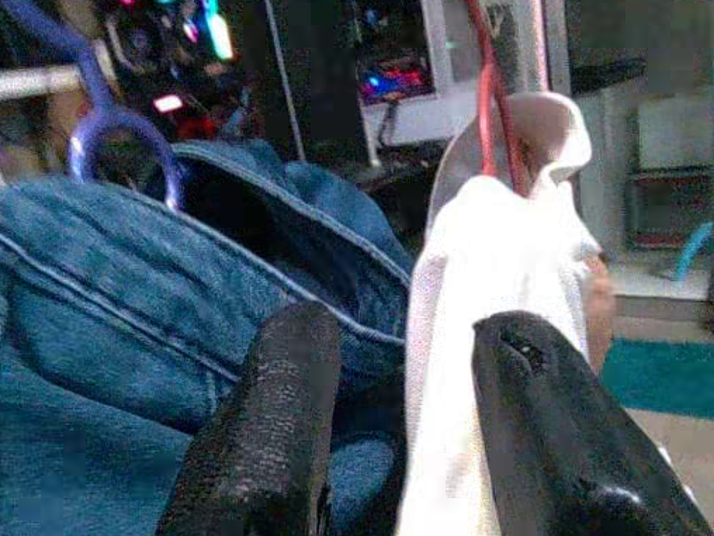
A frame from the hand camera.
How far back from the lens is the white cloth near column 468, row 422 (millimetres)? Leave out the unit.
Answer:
95
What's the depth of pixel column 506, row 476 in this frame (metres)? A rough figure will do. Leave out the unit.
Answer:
0.08
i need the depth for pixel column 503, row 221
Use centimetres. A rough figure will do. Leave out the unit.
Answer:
14
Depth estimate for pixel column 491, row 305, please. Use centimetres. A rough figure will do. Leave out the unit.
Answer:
12
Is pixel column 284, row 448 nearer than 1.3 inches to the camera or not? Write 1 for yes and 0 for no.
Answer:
0
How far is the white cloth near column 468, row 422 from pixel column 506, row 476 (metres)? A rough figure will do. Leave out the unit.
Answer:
0.02
